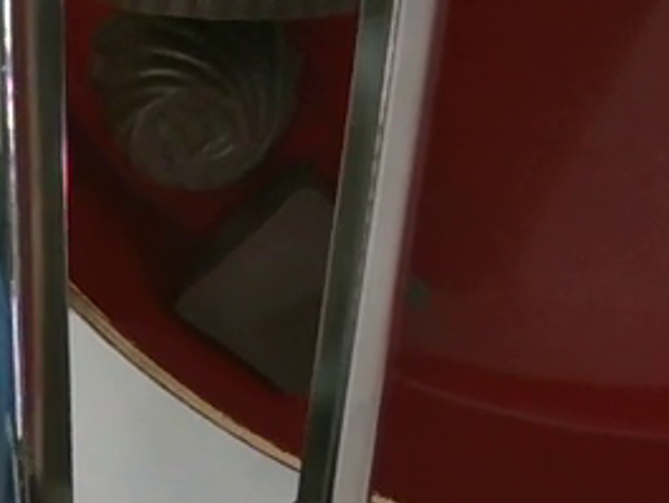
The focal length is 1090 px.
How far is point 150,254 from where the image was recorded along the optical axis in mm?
159

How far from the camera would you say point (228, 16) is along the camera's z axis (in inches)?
5.15

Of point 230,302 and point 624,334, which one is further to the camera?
point 624,334

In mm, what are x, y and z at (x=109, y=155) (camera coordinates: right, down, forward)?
(-32, -13, 154)

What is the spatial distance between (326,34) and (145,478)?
90 millimetres

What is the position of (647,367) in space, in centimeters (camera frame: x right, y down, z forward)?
(5.4, 2.1, 20.0)

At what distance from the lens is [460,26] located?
162 millimetres

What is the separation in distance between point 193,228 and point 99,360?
0.126 ft

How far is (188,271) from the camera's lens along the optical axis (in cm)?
15.9

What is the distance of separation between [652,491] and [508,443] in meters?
0.03

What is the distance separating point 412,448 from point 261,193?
0.05 metres

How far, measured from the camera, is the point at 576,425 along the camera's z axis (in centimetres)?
20.3

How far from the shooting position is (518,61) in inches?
6.55

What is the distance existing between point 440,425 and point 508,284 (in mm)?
27

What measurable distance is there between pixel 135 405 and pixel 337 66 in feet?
0.23

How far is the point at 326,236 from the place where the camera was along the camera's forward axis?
156 mm

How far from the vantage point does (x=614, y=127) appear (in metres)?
0.17

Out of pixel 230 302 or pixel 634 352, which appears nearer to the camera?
pixel 230 302

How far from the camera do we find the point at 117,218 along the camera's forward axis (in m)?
0.15

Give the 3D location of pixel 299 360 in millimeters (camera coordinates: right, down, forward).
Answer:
(-6, 17, 165)
